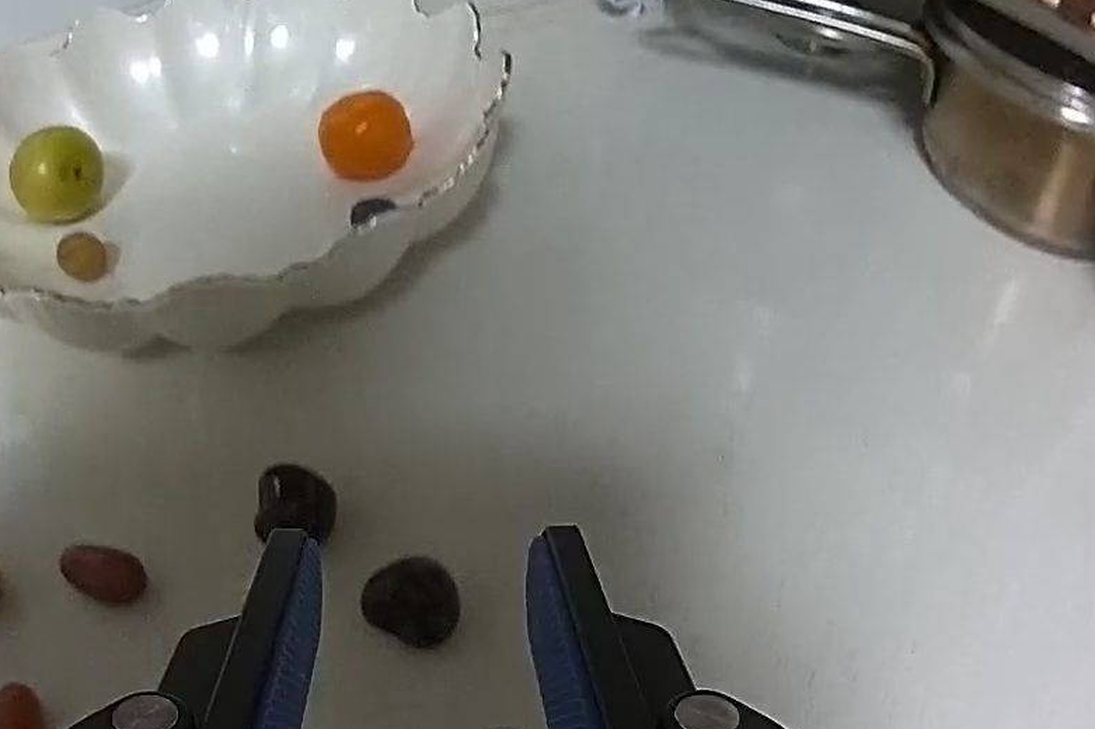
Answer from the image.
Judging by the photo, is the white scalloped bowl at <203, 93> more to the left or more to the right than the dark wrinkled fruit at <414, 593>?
left
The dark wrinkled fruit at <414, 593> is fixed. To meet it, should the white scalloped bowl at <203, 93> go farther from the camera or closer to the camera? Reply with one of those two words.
closer
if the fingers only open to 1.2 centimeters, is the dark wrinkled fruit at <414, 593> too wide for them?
yes
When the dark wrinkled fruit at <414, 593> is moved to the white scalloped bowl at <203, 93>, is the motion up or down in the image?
up
